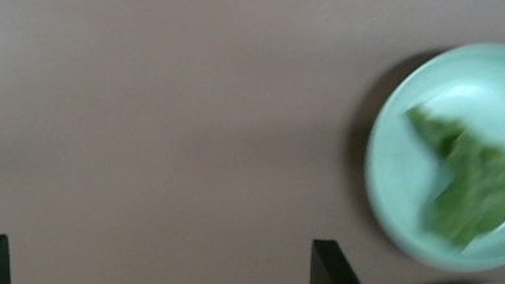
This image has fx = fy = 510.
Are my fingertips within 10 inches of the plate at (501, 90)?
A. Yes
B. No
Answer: B
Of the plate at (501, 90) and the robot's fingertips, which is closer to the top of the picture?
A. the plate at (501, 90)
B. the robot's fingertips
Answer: A
